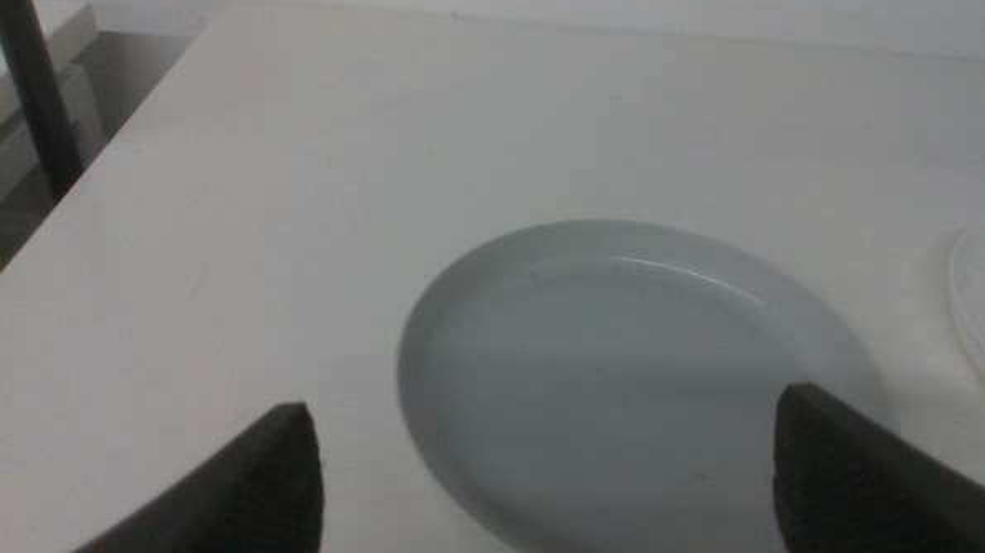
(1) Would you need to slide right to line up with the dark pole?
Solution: No
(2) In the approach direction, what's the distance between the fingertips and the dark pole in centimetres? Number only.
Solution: 28.0
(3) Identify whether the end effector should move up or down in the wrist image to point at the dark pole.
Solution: up
